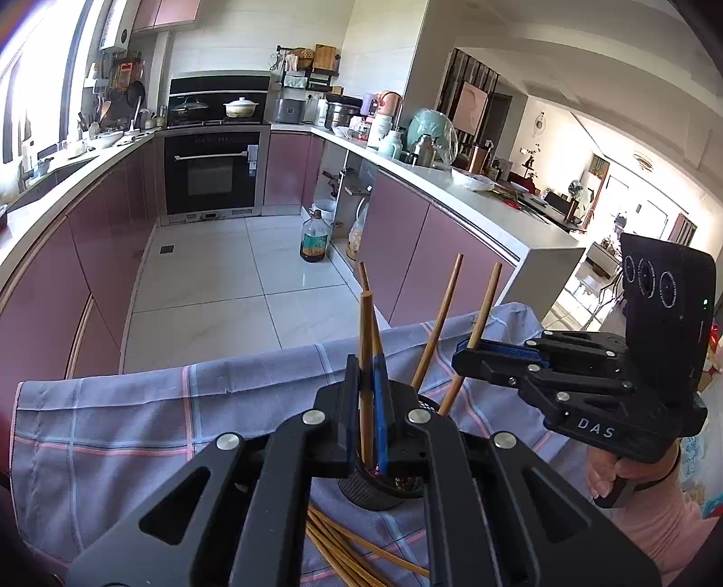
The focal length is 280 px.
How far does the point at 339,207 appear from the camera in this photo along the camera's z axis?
1727 mm

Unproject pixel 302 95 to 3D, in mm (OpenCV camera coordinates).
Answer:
(-558, -1792, 2035)

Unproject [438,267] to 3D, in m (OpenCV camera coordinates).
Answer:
(0.267, -0.090, 0.964)

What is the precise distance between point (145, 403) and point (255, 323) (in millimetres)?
1113

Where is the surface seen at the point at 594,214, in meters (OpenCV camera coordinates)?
(4.878, -1.653, 4.200)

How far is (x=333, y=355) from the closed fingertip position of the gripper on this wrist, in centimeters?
21.7

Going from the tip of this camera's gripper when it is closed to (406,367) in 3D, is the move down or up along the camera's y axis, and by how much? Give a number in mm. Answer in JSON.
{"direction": "down", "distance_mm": 61}

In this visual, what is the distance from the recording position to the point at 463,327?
1.442ft

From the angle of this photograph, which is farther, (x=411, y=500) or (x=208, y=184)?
(x=208, y=184)

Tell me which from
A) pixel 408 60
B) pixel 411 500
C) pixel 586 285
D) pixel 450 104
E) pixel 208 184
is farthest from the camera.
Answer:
pixel 586 285

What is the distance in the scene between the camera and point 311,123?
2035 mm

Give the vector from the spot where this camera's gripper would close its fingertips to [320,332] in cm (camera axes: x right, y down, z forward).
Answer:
(-21.1, 16.2, 121.4)

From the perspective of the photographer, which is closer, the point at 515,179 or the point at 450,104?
the point at 515,179

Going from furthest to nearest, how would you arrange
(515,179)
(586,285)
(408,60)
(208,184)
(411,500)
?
(586,285), (515,179), (208,184), (408,60), (411,500)

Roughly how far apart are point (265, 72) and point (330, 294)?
199.9cm

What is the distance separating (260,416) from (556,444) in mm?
387

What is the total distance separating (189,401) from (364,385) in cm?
23.5

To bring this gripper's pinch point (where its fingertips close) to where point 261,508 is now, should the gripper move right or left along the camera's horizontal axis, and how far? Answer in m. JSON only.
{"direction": "left", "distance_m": 0.022}

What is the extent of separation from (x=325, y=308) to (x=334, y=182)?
2.870 feet

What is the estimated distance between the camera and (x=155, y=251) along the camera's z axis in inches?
59.55

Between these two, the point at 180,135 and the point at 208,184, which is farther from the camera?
the point at 208,184

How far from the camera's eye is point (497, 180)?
7.055 ft

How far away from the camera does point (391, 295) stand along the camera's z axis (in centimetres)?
127.5

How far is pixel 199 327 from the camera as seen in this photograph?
46.09 inches

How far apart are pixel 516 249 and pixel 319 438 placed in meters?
0.749

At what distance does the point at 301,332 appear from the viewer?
4.322ft

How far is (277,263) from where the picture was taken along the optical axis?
170.4 cm
